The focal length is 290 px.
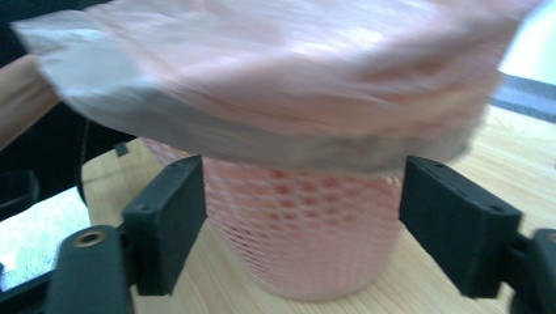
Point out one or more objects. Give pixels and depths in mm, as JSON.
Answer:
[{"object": "basket", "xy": [308, 241], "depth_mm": 198}]

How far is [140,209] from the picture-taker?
0.219 feet

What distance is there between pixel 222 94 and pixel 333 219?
123 mm

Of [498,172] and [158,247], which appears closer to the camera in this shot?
[158,247]

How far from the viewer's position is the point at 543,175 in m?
0.34

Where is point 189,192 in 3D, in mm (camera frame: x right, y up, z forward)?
(-26, -11, 84)

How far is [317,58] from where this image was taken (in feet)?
0.35

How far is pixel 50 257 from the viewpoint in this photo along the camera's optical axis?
1.21m

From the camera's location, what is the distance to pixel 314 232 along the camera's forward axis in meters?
0.19

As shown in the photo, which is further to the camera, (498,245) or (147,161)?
(147,161)

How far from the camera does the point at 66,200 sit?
1475mm

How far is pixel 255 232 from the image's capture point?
0.20 m

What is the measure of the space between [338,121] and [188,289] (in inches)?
10.97

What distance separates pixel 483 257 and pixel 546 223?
324 mm

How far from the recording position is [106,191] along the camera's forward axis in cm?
45.3

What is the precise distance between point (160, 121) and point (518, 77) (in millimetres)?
1911

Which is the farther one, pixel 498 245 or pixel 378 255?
pixel 378 255

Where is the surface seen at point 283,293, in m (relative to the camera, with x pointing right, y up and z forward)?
(0.006, -0.130, 0.269)
